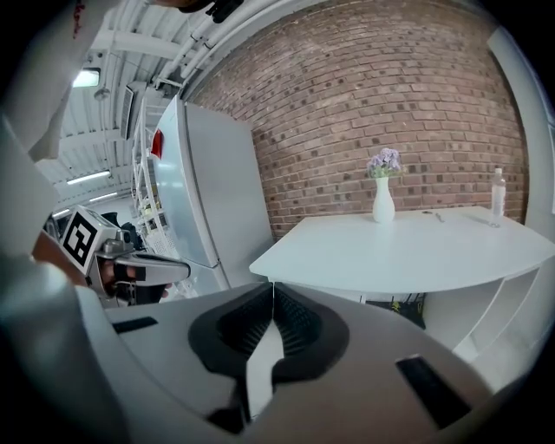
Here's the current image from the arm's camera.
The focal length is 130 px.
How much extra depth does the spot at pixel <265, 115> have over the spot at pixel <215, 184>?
21.2 centimetres.
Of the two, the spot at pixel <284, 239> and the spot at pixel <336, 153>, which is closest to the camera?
The spot at pixel <284, 239>.
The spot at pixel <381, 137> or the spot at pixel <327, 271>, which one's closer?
The spot at pixel <327, 271>.
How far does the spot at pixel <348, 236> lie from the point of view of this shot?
48.1 centimetres.
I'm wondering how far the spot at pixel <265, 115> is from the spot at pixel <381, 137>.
77.7 centimetres.
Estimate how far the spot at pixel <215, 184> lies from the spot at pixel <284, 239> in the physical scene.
43.0 centimetres.
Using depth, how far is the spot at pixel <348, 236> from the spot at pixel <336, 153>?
50.2 centimetres.
